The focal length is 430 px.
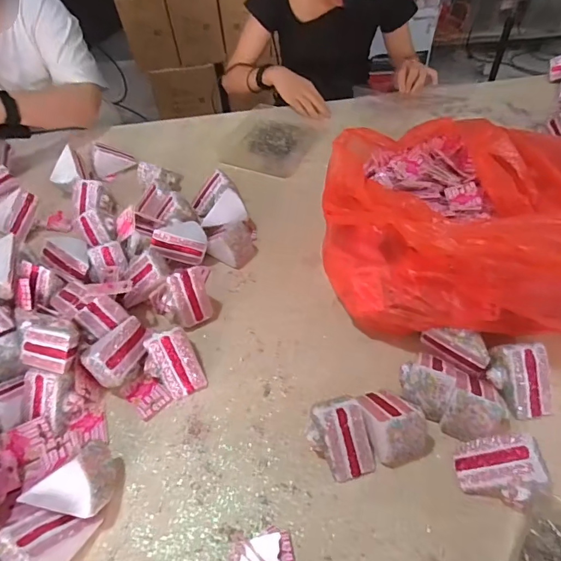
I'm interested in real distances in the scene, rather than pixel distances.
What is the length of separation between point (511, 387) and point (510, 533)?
164mm

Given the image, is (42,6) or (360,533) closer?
(360,533)

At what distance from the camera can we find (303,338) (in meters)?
0.645

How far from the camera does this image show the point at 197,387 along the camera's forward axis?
587 millimetres

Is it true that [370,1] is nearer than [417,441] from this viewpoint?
No

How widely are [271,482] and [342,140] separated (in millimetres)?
583

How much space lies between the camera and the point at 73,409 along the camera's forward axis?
1.845 ft

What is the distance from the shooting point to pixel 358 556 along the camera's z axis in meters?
0.453

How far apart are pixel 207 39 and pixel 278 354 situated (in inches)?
90.32

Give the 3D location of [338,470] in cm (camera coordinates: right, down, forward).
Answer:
(6.7, 22.0, 49.4)

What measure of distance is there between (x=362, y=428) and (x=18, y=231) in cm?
73.0

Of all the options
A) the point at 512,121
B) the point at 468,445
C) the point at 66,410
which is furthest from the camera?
the point at 512,121

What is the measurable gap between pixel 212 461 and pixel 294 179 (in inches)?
24.86

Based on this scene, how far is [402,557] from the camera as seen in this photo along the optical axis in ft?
1.471

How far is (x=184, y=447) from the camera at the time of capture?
0.543m

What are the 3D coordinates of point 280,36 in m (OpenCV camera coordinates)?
(0.001, -0.729, 1.271)

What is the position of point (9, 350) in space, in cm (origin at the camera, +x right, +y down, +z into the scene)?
(-38.6, 9.9, 60.7)

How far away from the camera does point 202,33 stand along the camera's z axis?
2.353 meters

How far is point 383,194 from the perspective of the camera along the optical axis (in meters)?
0.609

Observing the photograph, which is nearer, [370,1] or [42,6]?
[42,6]

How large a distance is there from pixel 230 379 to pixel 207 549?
20.4 cm

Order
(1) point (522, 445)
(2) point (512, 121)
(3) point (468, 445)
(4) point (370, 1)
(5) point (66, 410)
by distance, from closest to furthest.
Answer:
(1) point (522, 445) < (3) point (468, 445) < (5) point (66, 410) < (2) point (512, 121) < (4) point (370, 1)

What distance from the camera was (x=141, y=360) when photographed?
1.984ft
